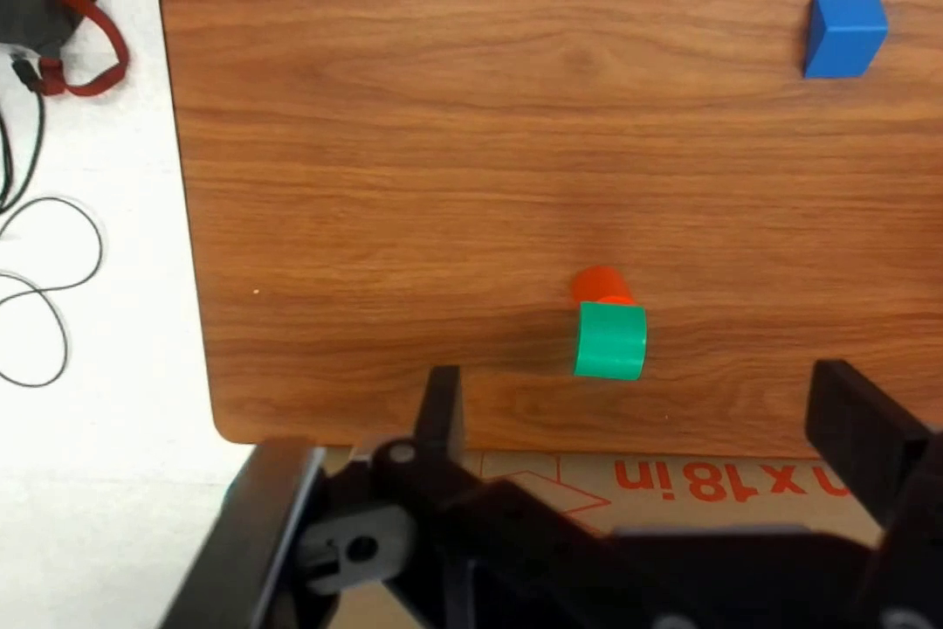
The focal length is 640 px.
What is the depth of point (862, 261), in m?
0.349
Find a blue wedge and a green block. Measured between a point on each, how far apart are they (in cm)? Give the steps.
Blue wedge: at (845, 37), depth ≈ 30.0 cm
Green block: at (612, 341), depth ≈ 27.5 cm
Gap across the image ≈ 18.0 cm
Depth gap = 30.0 - 27.5 = 2.5 cm
Straight-line distance = √(gap across the image² + depth gap²) = √(18.0² + 2.5²) = 18.2 cm
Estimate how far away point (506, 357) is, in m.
0.368
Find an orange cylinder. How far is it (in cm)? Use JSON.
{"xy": [601, 286], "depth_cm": 32.4}
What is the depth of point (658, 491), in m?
0.377
